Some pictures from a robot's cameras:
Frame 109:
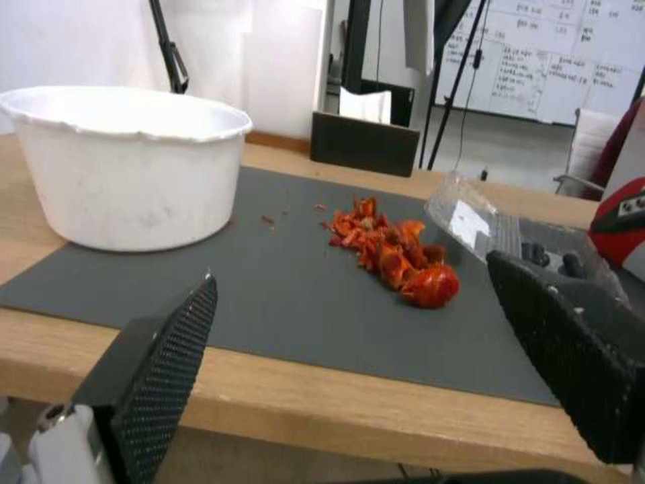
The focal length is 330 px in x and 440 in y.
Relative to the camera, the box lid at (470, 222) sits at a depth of 41.4 centimeters.
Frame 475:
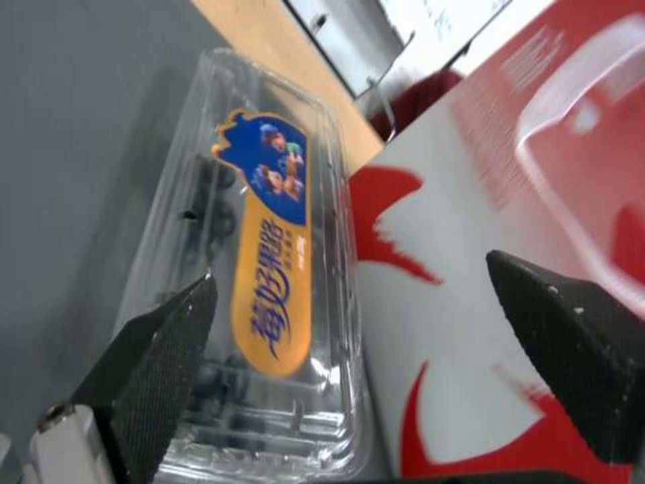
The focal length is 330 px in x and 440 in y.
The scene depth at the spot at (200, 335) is 10.2 centimeters.
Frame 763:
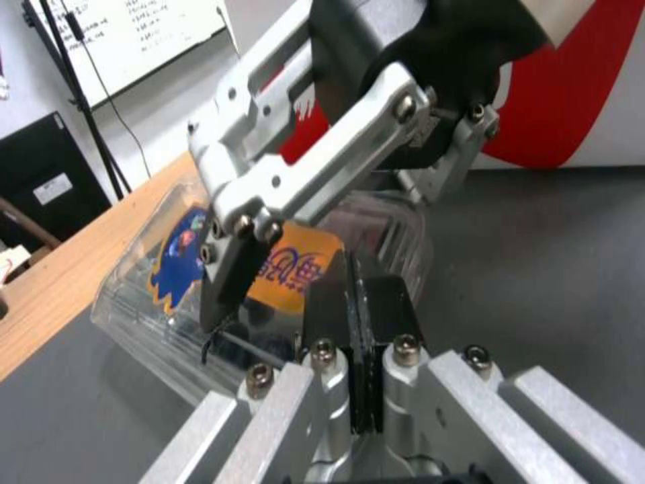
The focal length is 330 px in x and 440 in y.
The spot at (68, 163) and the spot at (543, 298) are 249.1 centimeters apart.
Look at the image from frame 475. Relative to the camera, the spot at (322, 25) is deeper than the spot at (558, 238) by 228.5 centimeters.
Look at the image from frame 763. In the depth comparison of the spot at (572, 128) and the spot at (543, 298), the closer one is the spot at (543, 298).
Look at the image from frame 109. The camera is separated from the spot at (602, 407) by 7.2 centimeters.
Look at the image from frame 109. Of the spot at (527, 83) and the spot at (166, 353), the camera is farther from the spot at (527, 83).
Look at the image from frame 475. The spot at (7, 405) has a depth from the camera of 9.8 centimeters.
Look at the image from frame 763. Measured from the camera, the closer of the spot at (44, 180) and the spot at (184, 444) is the spot at (184, 444).
